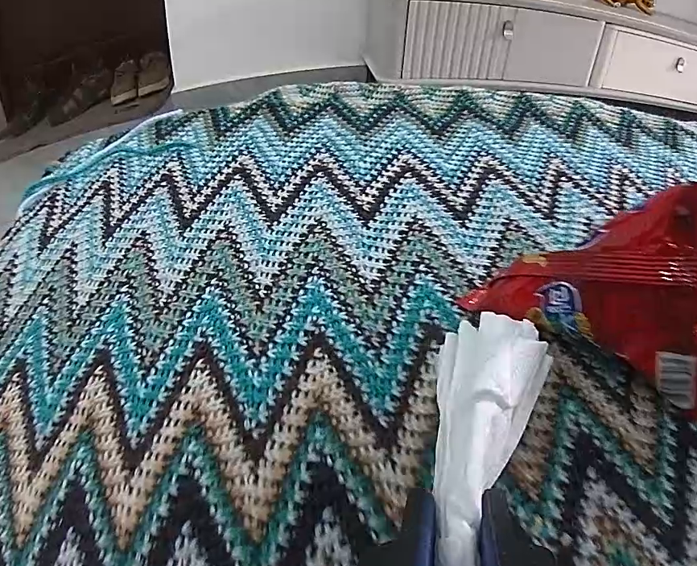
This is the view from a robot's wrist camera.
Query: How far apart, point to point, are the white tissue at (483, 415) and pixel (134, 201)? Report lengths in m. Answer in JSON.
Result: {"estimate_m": 0.211}
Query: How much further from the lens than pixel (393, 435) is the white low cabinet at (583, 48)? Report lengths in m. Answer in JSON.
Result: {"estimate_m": 1.067}
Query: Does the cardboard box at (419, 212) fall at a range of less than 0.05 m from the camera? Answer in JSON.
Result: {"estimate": null}
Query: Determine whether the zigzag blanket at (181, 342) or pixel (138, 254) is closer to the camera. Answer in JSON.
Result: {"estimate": "zigzag blanket at (181, 342)"}
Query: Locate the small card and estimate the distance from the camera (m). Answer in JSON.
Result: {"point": null, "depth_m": null}
